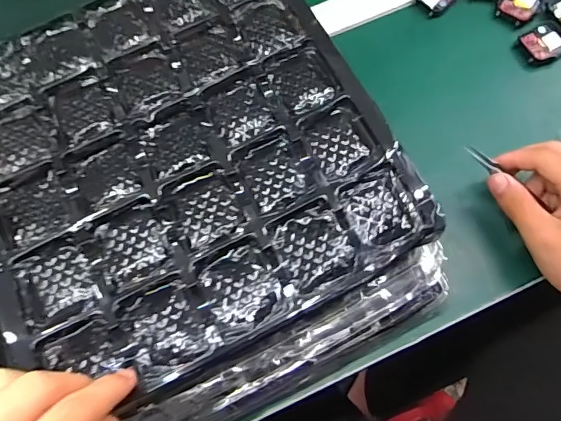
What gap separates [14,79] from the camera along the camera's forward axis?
1.177 ft

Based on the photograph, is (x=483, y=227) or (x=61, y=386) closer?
(x=61, y=386)

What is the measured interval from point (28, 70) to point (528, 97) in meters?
0.44

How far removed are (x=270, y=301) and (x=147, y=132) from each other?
14.9 centimetres

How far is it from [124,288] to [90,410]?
83mm

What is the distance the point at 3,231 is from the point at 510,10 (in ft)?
1.57

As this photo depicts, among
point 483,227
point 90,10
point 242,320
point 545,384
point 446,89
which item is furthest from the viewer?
point 545,384

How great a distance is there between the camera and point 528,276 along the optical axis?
1.226 feet

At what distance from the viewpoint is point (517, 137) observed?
1.397ft

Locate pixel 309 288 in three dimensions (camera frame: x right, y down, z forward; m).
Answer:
(0.018, 0.047, 0.285)

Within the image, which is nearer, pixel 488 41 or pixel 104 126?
pixel 104 126

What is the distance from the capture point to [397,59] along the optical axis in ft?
1.55

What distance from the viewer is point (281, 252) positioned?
295mm

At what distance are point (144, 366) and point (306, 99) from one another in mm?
199

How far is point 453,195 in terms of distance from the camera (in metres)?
0.42

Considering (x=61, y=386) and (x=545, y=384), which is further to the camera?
(x=545, y=384)

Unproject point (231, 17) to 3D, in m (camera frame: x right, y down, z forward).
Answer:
(-0.037, -0.147, 0.350)

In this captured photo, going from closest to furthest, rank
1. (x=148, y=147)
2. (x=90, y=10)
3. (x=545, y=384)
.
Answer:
(x=148, y=147) < (x=90, y=10) < (x=545, y=384)

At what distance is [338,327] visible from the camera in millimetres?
317

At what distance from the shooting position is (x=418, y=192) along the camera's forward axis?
28.6 centimetres

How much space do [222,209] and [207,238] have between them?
0.068 feet

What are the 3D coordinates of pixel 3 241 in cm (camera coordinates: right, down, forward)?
(-17.5, 1.9, 31.3)

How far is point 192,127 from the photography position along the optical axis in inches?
13.04
